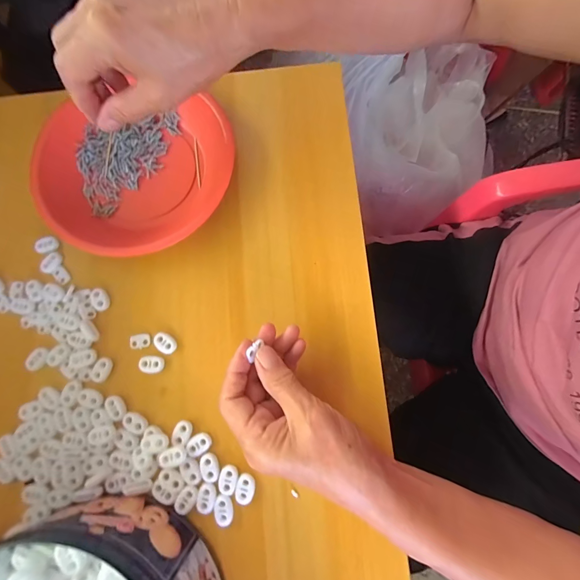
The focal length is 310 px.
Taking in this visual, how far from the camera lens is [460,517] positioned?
23.1 cm

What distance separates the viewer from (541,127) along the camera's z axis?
88.0 centimetres

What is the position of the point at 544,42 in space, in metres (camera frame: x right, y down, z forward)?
(0.189, -0.184, 0.233)

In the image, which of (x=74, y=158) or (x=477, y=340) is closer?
(x=74, y=158)

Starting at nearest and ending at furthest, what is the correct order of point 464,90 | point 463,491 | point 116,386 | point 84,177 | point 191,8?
point 191,8 < point 463,491 < point 116,386 < point 84,177 < point 464,90

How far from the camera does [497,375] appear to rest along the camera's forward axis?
36.6 centimetres

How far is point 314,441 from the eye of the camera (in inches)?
8.15

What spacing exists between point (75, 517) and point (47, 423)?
9.2 centimetres

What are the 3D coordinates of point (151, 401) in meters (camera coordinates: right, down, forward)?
(-0.124, 0.100, 0.281)

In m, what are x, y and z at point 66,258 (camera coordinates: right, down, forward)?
(-0.224, -0.031, 0.314)

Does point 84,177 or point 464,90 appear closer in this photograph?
point 84,177

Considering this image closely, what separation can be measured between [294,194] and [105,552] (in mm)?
315

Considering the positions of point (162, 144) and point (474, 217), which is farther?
point (474, 217)

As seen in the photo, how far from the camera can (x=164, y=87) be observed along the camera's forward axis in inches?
8.92

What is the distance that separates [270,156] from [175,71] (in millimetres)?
127

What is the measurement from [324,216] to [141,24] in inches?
7.66

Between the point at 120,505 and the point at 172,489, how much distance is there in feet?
0.126

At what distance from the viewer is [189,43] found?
210 mm

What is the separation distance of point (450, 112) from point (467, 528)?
1.755ft

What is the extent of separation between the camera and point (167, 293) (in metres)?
0.306

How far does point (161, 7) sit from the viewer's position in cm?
20.2

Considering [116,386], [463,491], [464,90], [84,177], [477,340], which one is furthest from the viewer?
[464,90]

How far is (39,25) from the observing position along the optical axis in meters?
0.556
